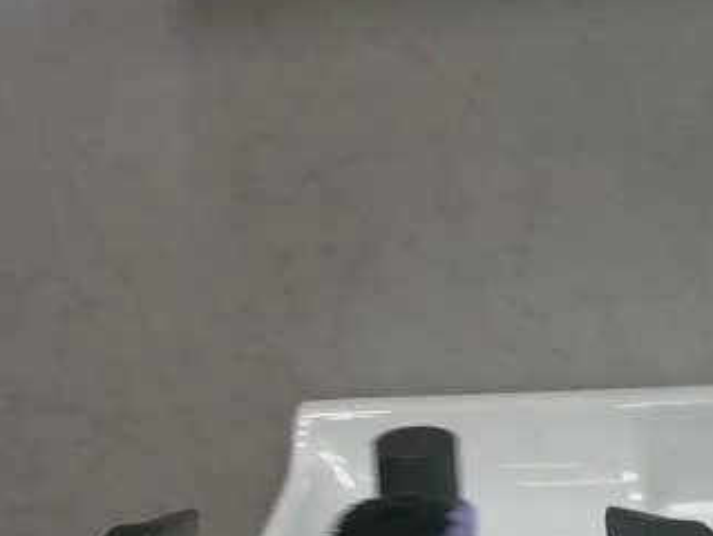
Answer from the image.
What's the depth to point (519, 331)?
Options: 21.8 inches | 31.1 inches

21.8 inches

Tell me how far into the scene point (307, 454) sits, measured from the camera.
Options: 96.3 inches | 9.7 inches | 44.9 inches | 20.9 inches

20.9 inches

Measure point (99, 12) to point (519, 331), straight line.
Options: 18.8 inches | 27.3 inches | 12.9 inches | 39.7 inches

12.9 inches

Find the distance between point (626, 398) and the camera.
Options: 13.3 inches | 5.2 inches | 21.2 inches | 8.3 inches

21.2 inches

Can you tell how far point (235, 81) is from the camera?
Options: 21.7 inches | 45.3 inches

21.7 inches

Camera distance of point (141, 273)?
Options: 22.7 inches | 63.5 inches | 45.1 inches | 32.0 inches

22.7 inches

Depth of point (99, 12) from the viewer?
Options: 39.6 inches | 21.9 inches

21.9 inches

